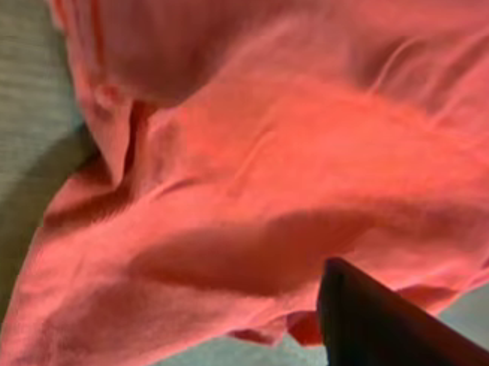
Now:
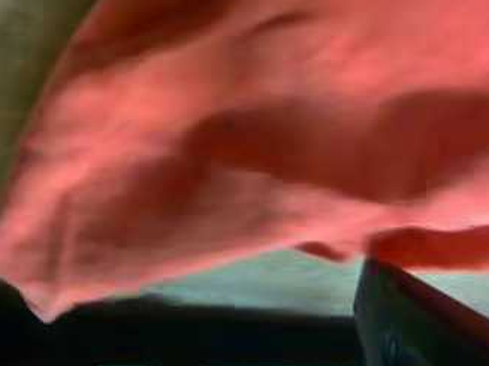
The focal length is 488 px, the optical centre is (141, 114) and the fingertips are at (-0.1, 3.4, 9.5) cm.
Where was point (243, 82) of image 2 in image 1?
[159, 229]
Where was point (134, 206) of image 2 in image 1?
[98, 321]
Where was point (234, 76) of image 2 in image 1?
[153, 226]
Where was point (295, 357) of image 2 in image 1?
out of view
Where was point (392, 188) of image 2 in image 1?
[280, 285]
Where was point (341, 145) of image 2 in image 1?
[239, 259]
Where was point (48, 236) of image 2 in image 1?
[38, 352]
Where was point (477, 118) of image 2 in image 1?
[331, 228]
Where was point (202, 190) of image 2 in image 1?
[146, 304]
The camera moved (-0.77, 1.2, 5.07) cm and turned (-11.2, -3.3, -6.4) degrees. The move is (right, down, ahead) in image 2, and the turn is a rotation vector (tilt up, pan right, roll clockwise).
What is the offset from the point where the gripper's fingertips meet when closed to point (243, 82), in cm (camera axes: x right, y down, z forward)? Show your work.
Match in image 1: (159, 229)
Lens distortion: small
With the camera's turn undone = (159, 229) rotated by (11.2, 3.3, 6.4) degrees = (179, 135)
Shift in x = 179 - 243 = -64 px
Pixels from centre = 179 - 141 = 38 px
Depth = (focal length * move right - pixels from centre * move ahead) / shift = (488 * (-0.77) - 38 * 5.07) / (-64) = (-375.76 - 192.66) / (-64) = -568.42 / (-64) = 8.9 cm
Right of the camera = (x - centre x) * depth / focal length = (243 - 141) * 8.9 / 488 = 1.9 cm
Down from the camera = (y - centre y) * depth / focal length = (82 - 114) * 8.9 / 488 = -0.6 cm
Offset = (right, down, depth) - fingertips = (1.9, -0.6, 8.9) - (-0.1, 3.4, 9.5) = (2.0, -4.0, -0.6) cm
Is that point where the fingertips would close? no
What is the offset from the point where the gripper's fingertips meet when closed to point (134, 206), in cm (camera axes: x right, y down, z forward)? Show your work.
Match in image 1: (98, 321)
Lens distortion: small
With the camera's turn undone = (98, 321) rotated by (11.2, 3.3, 6.4) degrees = (112, 211)
Shift in x = 112 - 134 = -22 px
Pixels from centre = 112 - 141 = -29 px
Depth = (focal length * move right - pixels from centre * move ahead) / shift = (488 * (-0.77) - (-29) * 5.07) / (-22) = (-375.76 - (-147.03)) / (-22) = -228.73 / (-22) = 10.4 cm
Right of the camera = (x - centre x) * depth / focal length = (134 - 141) * 10.4 / 488 = -0.1 cm
Down from the camera = (y - centre y) * depth / focal length = (206 - 114) * 10.4 / 488 = 2.0 cm
Offset = (right, down, depth) - fingertips = (-0.1, 2.0, 10.4) - (-0.1, 3.4, 9.5) = (0.0, -1.4, 0.9) cm
Is that point where the fingertips would close? maybe
